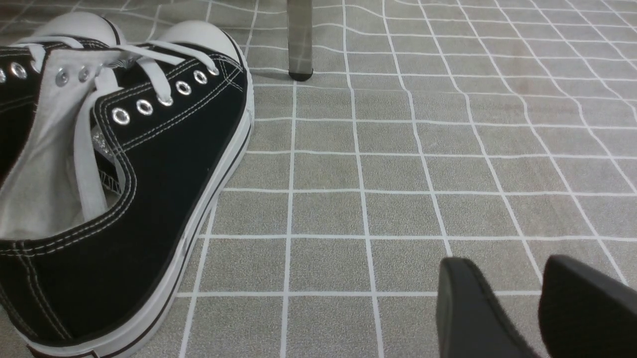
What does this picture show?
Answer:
A pair of dark canvas shoes with white laces sits on a grey surface with a pale grid of lines, with a narrow post behind them and dark gripper fingertips at the lower right.
What's the range from the camera to the spot at <464, 185> in cm? Digits only.
Answer:
32.4
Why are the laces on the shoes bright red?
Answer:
The laces aren't red; they are white.
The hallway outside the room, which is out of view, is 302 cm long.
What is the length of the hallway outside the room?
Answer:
302 cm
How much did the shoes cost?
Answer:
The photo can't tell us what they cost.
